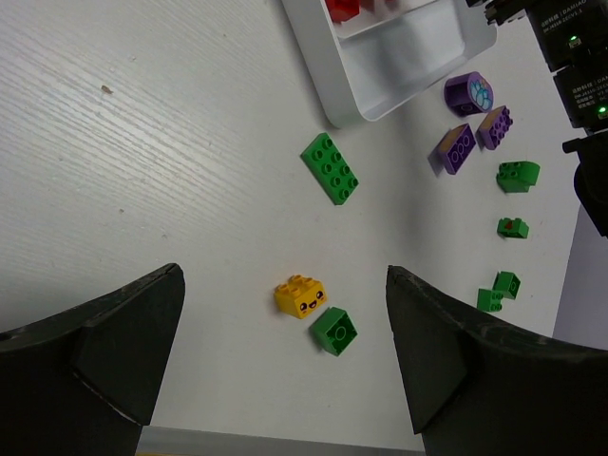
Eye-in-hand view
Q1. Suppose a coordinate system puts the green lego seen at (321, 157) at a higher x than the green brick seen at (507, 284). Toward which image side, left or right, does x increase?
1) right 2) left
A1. 2)

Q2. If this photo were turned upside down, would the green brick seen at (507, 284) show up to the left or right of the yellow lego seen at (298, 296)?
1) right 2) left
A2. 2)

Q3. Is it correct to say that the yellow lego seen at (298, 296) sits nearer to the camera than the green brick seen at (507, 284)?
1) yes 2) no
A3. 1)

